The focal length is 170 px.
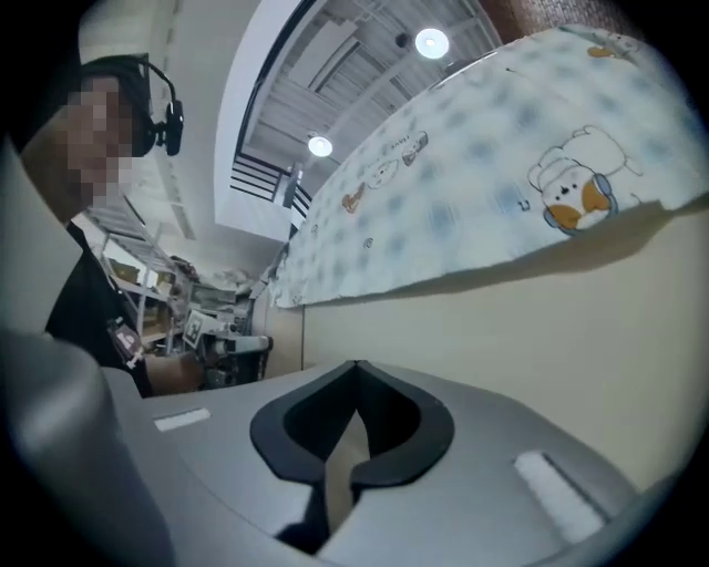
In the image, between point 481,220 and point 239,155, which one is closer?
point 481,220

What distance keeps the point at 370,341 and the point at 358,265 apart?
0.13 metres

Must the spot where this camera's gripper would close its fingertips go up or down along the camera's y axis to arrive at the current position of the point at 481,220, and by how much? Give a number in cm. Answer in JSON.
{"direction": "up", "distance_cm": 11.2}

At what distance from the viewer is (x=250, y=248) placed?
7.899 ft

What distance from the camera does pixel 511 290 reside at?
0.12 meters

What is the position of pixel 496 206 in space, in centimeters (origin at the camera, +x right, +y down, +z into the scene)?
(13.4, -7.1, 12.2)

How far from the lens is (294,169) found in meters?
2.74

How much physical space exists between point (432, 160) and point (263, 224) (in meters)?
2.58

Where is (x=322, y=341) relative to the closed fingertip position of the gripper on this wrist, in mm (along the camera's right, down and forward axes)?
(-71, 93, 277)

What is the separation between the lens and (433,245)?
0.18 metres

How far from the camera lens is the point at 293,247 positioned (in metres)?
0.80

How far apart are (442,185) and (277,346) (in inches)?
36.56

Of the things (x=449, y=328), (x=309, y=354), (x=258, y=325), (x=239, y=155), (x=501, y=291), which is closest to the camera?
(x=501, y=291)

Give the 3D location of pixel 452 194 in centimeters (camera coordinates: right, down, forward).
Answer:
(11.2, -10.0, 16.4)

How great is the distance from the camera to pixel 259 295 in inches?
61.93

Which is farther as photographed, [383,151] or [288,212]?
[288,212]

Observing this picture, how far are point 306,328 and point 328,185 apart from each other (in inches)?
18.19

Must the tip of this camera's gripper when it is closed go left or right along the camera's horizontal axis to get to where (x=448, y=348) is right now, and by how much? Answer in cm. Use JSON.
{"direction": "right", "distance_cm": 11.1}

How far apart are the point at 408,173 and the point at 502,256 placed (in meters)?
0.19

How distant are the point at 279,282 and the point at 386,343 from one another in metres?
0.79

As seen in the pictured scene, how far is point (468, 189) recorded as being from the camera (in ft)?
0.49

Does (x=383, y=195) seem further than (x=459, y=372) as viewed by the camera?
Yes

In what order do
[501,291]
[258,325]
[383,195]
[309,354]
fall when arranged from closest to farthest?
[501,291] < [383,195] < [309,354] < [258,325]

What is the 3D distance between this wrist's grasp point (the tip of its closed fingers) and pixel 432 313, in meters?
0.13

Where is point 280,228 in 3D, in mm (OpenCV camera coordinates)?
(-1149, -807, 2379)

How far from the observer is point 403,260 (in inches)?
8.42

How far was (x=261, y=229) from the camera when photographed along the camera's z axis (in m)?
2.18
